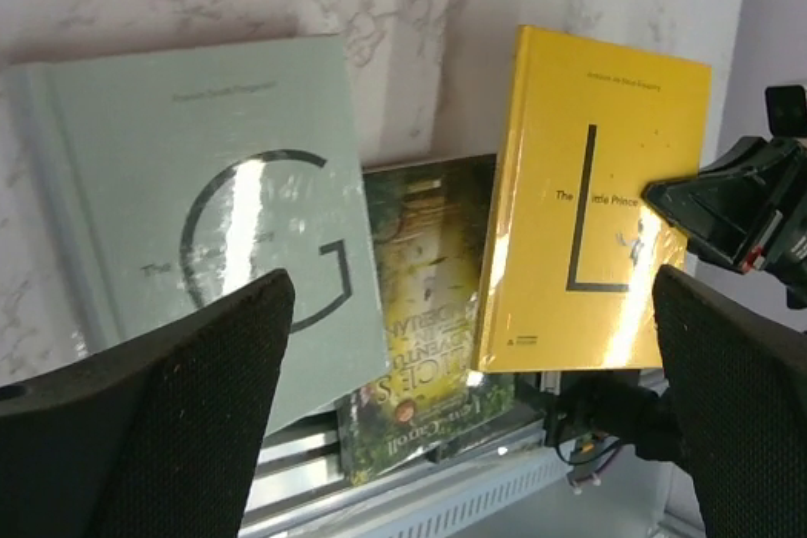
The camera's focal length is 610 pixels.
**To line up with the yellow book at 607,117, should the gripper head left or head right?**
right

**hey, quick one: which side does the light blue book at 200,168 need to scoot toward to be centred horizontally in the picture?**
right

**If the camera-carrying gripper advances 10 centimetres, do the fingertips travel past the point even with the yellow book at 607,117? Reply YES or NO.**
NO.

